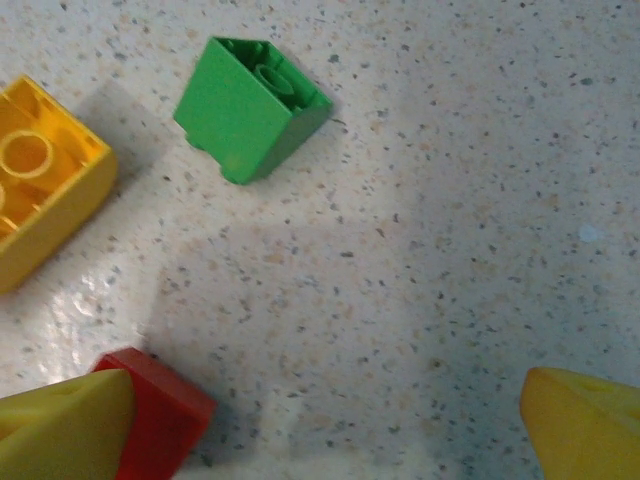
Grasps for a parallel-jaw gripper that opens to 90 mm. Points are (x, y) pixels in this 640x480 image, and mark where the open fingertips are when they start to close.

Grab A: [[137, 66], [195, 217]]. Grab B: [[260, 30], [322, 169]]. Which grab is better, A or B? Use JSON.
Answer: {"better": "B", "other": "slips"}

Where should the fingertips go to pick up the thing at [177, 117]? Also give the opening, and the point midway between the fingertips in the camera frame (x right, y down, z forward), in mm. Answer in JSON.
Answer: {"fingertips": [[183, 60], [308, 191]], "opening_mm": 60, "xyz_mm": [-25, -39, 127]}

